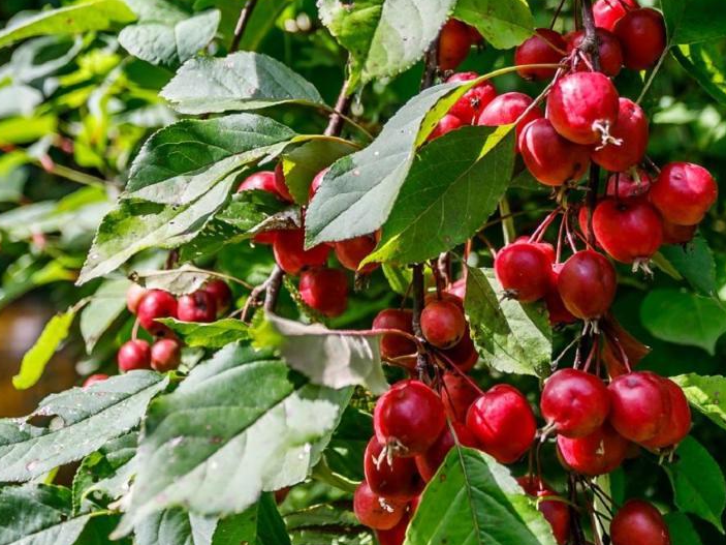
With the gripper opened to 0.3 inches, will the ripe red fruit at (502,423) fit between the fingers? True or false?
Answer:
false
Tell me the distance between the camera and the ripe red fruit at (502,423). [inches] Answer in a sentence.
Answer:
From the viewpoint of this photo, the ripe red fruit at (502,423) is 14.5 inches away.
